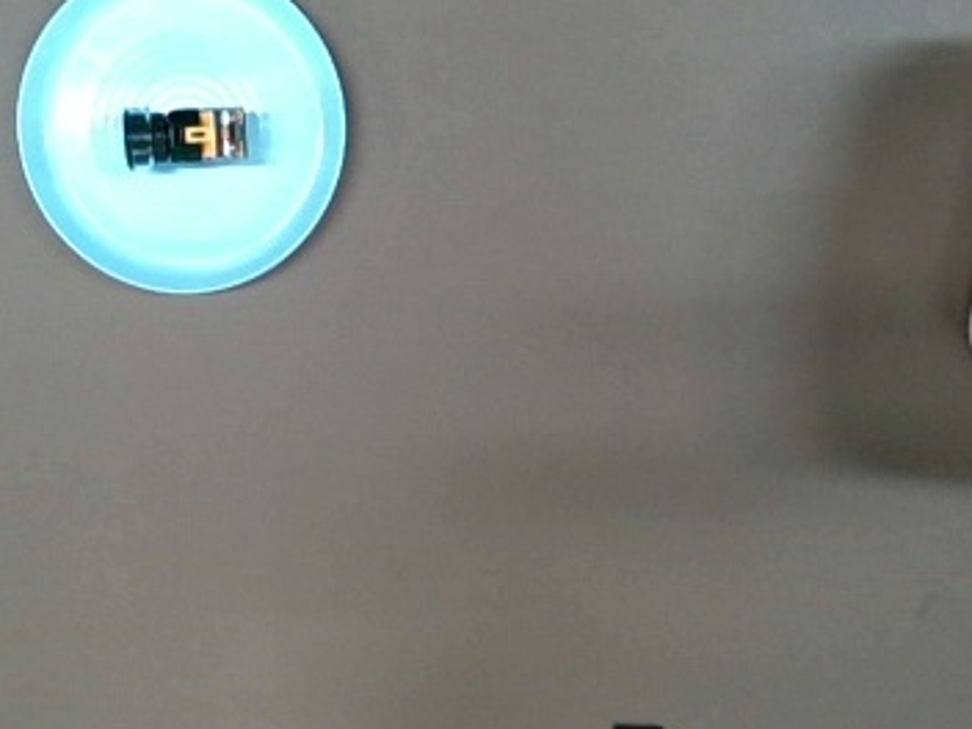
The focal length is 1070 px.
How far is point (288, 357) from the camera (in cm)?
64.2
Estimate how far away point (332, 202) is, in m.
0.624
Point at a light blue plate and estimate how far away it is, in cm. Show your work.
Location: (167, 34)
Endpoints: (17, 124), (343, 124)
Size in the image = 343 - 17 = 326 px
True size: about 18.4 cm
Depth = focal length * true size / size in the image = 1070 * 18.4 / 326 = 60.4 cm
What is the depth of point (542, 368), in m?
0.640
